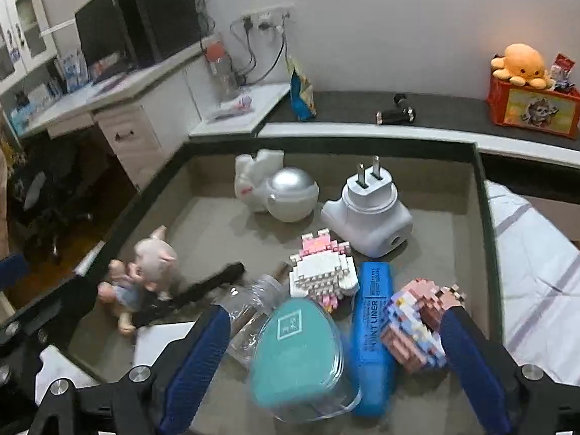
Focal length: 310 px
Keeping the dark-rimmed tray at (x=484, y=235) where it is, which way must the white plug adapter at (x=370, y=210) be moved to reach it, right or left?
right
is the white plug adapter at (x=370, y=210) too wide for a gripper opening of 0.04 m? (yes/no)
Yes
To reach the white-and-silver astronaut toy at (x=279, y=190), which vertical direction in the picture must the teal egg-shaped box at (x=296, y=355) travel?
up
I need the white plug adapter at (x=370, y=210) at the white-and-silver astronaut toy at (x=279, y=190). Do I move it left or right in the picture?
left
What vertical direction in the picture is the white plug adapter at (x=370, y=210) from the teal egg-shaped box at (x=296, y=355), up or down?
up
the spot where the teal egg-shaped box at (x=296, y=355) is: what camera-relative move (left/right, up/down, forward/back) gets the dark-rimmed tray at (x=484, y=235) there? Use meters. Positive means right and down and forward.
[-0.111, +0.056, -0.035]
